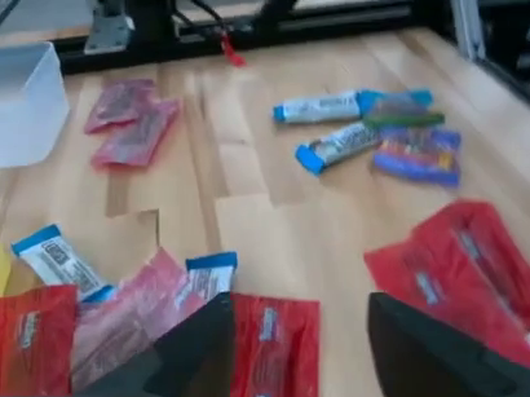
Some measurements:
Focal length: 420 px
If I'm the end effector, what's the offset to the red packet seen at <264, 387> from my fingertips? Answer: left 1.1 cm, down 9.1 cm, forward 7.9 cm
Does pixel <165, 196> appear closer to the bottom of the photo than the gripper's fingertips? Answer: no
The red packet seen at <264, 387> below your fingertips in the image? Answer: yes
